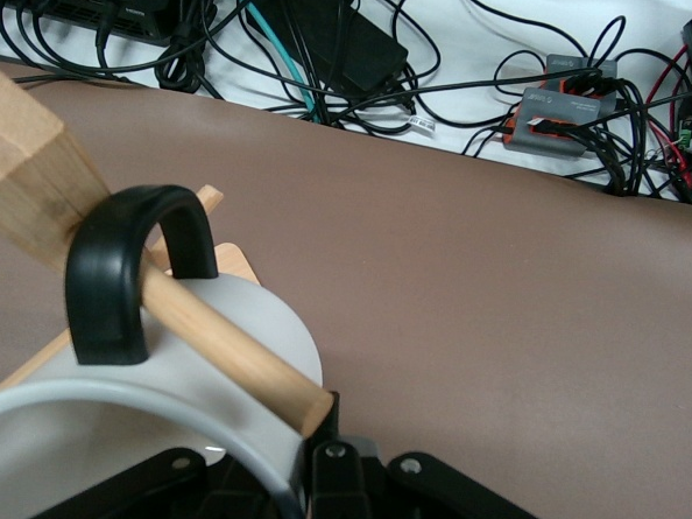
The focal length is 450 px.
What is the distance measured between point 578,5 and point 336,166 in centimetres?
44.7

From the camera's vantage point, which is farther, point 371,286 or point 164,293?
point 371,286

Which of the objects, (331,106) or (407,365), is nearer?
(407,365)

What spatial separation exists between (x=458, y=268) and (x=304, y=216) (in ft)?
0.558

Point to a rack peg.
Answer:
(211, 198)

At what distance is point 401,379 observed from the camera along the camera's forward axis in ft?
1.412

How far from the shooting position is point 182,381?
0.337 feet

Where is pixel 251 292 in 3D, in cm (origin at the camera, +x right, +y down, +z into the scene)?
(-3.3, 1.1, 15.5)

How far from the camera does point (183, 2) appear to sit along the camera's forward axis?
0.497 metres

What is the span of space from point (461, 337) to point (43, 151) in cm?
41.6

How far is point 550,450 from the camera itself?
432 millimetres

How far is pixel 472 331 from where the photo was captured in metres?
0.457

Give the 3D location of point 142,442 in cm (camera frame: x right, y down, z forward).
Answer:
(-7.7, 6.9, 16.7)

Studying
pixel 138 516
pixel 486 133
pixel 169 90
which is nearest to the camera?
pixel 138 516

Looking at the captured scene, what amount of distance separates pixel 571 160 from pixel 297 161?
13.14 inches

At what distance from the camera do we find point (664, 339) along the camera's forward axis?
489mm

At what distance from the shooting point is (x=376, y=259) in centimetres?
46.5

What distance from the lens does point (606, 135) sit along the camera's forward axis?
576mm
